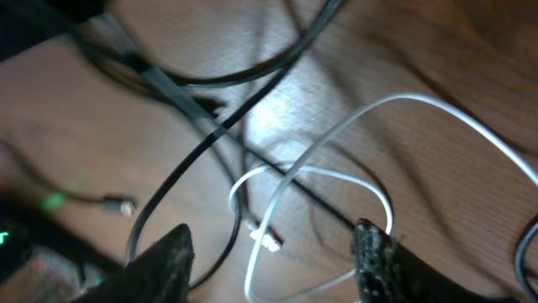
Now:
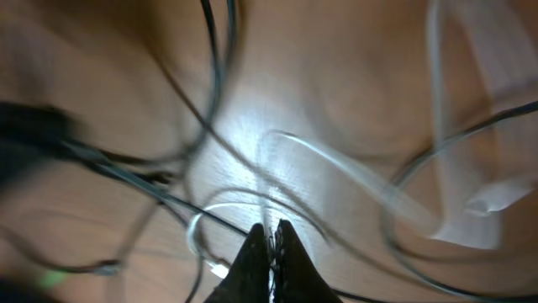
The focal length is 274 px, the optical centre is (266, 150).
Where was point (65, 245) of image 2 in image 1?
[70, 170]
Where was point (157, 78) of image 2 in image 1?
out of view
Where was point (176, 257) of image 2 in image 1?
[207, 211]
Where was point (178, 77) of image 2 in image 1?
out of view
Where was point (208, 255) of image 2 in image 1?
[251, 216]
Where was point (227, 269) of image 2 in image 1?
[272, 237]
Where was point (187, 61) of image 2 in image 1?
out of view
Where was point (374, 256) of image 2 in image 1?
[492, 264]
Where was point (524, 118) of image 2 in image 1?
out of view
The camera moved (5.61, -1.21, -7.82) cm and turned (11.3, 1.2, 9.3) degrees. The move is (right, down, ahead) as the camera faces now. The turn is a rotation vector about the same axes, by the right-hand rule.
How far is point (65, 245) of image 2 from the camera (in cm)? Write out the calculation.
Same point in image 1: (70, 170)
Lens distortion: small
Without the rotation = (70, 170) rotated by (-11.3, -1.2, -9.3) degrees = (62, 261)
Parallax in y = 261 - 245 = 16 px
Pixels from centre = 261 - 150 = 111 px
Depth = (focal length × move down - pixels from centre × move ahead) / parallax = (274 × (-1.21) - 111 × (-7.82)) / 16 = (-331.54 - (-868.02)) / 16 = 536.48 / 16 = 33.5 cm
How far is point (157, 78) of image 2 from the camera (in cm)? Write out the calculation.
Same point in image 1: out of view, so can't triangulate
Depth by eye ≈ 21.2 cm
